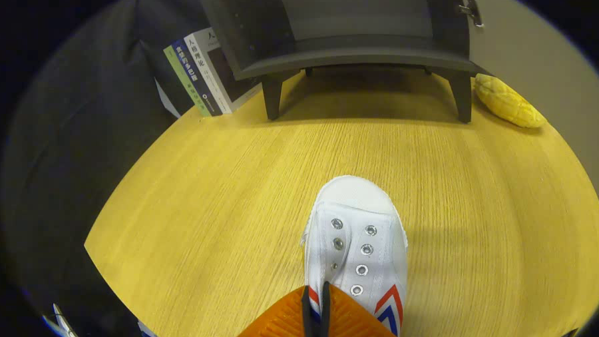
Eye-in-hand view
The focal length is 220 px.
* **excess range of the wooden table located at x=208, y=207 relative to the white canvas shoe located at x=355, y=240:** 12 centimetres.
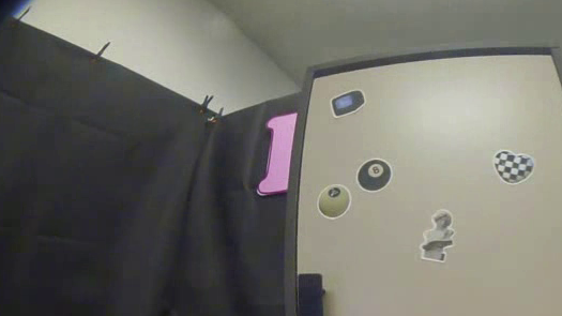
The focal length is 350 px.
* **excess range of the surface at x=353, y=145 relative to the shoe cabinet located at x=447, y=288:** 14 centimetres.
